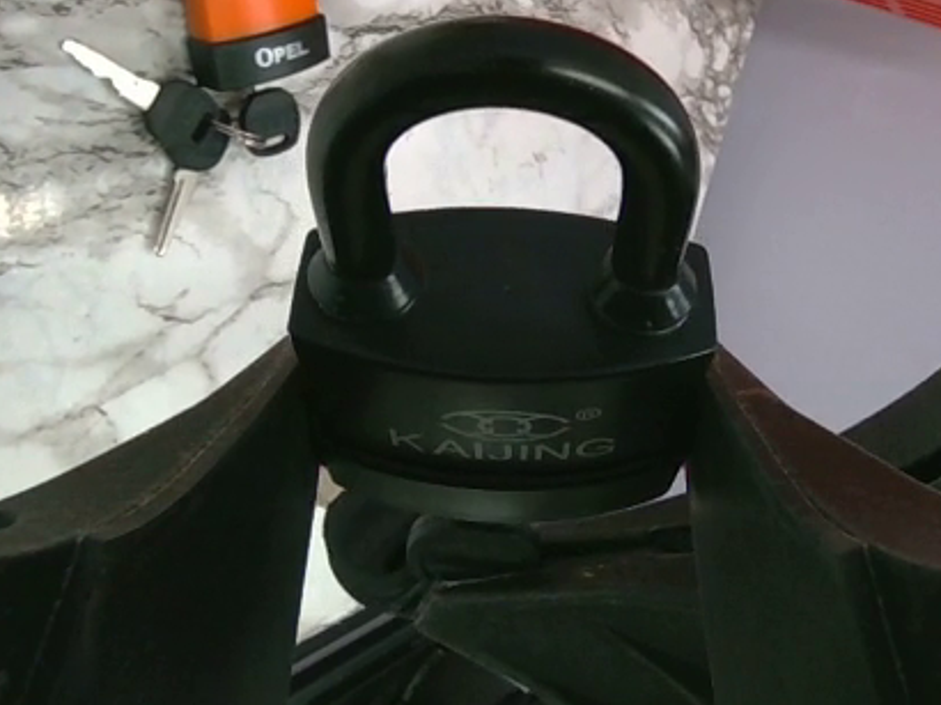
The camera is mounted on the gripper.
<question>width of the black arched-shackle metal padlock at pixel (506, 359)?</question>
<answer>Somewhere near 5.5 cm.</answer>
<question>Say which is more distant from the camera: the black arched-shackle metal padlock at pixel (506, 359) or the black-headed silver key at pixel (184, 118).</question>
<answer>That would be the black-headed silver key.</answer>
